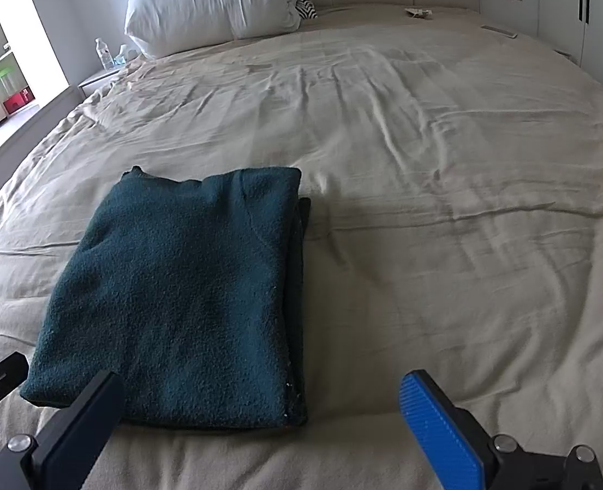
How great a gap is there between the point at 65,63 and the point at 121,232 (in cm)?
202.3

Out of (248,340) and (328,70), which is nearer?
(248,340)

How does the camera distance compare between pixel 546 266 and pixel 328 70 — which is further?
pixel 328 70

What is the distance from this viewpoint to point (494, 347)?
21.3 centimetres

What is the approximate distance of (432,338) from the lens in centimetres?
22.8

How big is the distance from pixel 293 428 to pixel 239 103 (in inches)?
22.14

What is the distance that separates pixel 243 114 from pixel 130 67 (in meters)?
0.977

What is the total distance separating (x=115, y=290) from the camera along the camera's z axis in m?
0.276

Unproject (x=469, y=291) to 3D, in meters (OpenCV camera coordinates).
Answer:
(0.140, 0.035, 0.251)

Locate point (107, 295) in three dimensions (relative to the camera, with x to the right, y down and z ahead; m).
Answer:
(-0.179, 0.045, 0.272)

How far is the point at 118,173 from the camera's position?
46.6 cm

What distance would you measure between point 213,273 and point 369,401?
168mm

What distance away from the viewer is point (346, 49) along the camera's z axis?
32.10 inches

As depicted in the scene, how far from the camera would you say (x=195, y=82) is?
754 millimetres

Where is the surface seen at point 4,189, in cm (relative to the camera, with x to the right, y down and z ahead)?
(-70.7, -15.9, 56.5)

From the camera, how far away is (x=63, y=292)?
0.265 metres

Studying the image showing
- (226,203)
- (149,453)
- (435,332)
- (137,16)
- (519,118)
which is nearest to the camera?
(149,453)

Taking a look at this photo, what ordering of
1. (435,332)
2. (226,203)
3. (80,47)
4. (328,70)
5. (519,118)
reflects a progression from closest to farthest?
(435,332), (226,203), (519,118), (328,70), (80,47)

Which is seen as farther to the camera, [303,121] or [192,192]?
[303,121]

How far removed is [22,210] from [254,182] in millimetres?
471

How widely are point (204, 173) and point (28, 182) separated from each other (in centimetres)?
47.2

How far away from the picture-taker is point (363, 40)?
0.882m

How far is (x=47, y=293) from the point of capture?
30.3 cm
